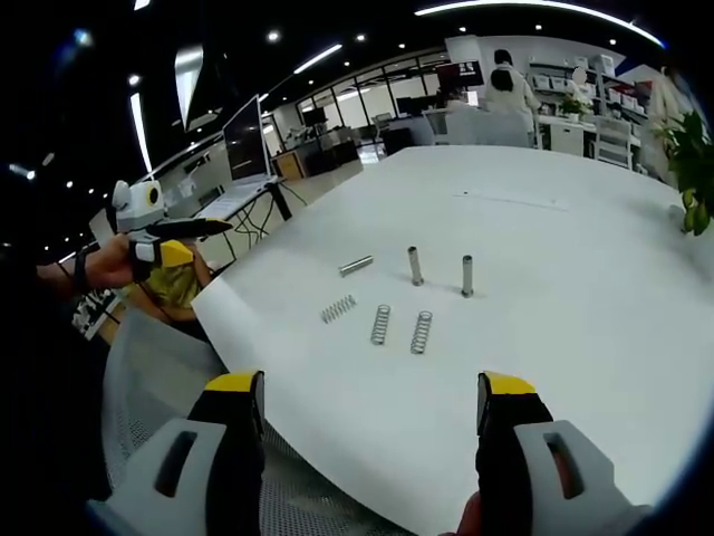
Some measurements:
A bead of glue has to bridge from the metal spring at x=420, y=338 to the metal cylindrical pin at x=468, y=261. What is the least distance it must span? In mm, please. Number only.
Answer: 51
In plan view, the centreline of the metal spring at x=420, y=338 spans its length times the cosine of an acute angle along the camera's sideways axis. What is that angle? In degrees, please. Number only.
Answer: 67
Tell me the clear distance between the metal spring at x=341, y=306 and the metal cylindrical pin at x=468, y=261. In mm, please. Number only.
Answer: 149
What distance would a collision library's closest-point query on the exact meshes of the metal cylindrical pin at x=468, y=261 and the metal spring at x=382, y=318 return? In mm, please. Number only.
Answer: 98
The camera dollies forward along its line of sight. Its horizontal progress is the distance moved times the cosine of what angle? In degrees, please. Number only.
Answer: 35
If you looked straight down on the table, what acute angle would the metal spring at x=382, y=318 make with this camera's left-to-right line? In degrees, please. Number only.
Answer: 75
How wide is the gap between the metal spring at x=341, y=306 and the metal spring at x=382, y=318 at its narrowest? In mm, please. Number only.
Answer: 40
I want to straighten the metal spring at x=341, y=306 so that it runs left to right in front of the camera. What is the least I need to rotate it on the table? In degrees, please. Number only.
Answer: 35
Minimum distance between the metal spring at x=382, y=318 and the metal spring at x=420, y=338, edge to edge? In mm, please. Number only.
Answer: 34
